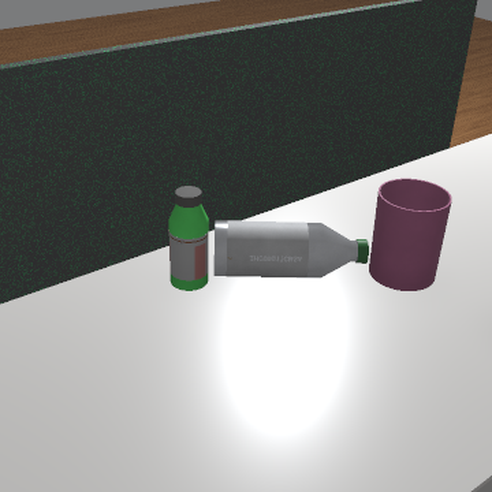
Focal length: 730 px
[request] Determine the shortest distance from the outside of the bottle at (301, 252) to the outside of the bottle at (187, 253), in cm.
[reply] 0.7 cm
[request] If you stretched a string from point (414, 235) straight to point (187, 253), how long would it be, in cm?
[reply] 26.7 cm
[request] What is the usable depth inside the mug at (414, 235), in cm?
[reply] 10.4 cm
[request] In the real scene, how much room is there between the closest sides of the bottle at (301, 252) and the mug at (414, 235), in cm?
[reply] 0.8 cm
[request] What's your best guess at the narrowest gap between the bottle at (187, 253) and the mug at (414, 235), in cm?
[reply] 20.5 cm
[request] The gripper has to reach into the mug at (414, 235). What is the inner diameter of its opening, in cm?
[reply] 8.3 cm
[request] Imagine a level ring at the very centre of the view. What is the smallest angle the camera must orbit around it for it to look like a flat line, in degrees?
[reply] 31 deg
